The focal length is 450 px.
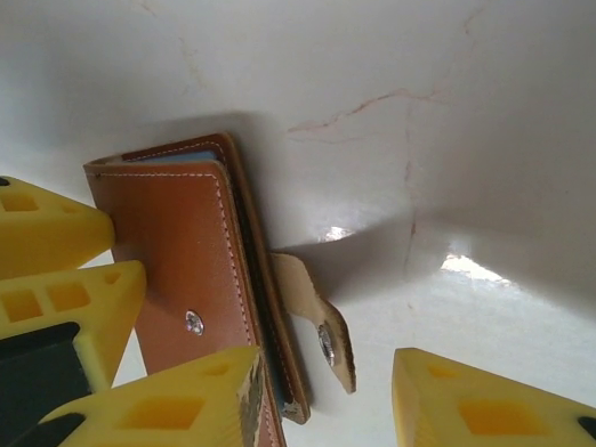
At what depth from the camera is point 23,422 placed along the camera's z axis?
12.2 centimetres

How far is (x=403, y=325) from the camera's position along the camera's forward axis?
12.8 cm

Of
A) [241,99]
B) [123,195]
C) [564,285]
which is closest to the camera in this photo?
[564,285]

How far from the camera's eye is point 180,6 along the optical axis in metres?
0.13

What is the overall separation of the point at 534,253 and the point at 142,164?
0.376ft

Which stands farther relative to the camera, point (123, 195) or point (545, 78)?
point (123, 195)

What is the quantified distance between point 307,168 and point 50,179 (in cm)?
14.1

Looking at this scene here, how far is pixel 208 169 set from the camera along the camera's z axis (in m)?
0.12

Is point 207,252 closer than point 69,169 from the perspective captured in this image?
Yes

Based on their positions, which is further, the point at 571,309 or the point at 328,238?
the point at 328,238

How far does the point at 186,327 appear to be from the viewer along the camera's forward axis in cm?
15.7

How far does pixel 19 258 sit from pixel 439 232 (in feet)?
0.43

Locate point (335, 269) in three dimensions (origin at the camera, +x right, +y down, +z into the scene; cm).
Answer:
(1.1, 1.4, 13.4)

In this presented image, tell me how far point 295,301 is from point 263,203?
33 mm

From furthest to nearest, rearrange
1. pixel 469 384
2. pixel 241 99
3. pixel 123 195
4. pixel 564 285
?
pixel 123 195 → pixel 241 99 → pixel 564 285 → pixel 469 384

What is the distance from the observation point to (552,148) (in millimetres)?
90

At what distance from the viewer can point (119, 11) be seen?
0.15 metres

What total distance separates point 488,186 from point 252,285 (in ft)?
0.24

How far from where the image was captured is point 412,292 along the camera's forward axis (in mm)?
122

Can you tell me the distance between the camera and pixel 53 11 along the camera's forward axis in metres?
0.17

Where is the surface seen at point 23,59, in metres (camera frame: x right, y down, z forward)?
(-0.113, -0.067, 0.186)

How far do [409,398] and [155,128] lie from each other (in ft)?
0.40

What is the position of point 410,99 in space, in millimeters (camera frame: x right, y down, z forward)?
(26, -29, 103)
